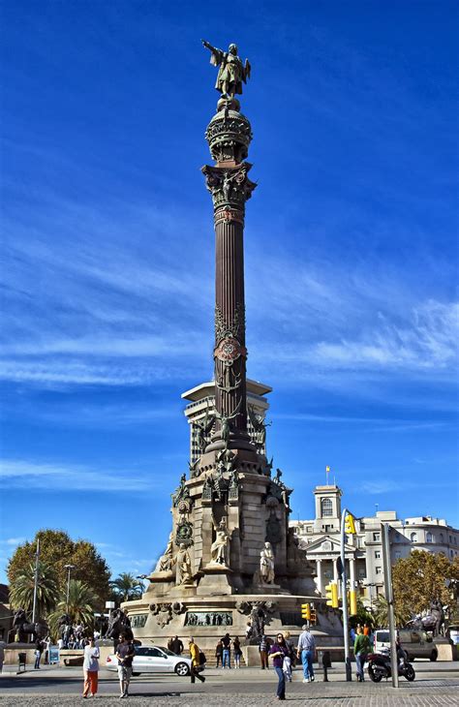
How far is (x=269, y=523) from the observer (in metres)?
44.7

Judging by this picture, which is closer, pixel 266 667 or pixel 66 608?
pixel 266 667

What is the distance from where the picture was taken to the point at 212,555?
4238 centimetres

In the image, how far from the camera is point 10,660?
40.6m

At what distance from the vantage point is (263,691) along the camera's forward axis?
77.7 feet

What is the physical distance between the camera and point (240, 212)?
5059 centimetres

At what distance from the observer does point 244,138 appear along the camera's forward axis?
52125 millimetres

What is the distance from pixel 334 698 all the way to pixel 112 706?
559 centimetres

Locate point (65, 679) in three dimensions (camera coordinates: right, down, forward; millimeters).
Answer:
(-6049, 12009, 29828)

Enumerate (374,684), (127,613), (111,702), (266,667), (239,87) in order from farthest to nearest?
(239,87), (127,613), (266,667), (374,684), (111,702)

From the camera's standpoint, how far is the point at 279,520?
44.8m

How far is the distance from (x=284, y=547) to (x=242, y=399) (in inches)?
348

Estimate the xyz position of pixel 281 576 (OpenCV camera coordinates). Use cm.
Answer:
(286, 1232, 4466)

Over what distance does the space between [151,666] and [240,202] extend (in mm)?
29247

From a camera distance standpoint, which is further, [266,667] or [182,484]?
[182,484]

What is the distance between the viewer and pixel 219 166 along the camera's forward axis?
5178cm

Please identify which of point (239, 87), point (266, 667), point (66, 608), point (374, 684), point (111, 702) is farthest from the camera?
point (66, 608)

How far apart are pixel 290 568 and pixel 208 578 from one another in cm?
605

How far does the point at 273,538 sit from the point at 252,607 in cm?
636

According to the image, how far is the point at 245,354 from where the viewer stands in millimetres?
48969

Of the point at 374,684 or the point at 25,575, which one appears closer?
the point at 374,684

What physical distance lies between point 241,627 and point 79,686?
1317 centimetres

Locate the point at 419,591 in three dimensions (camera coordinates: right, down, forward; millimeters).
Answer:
(18779, 23462, 79875)
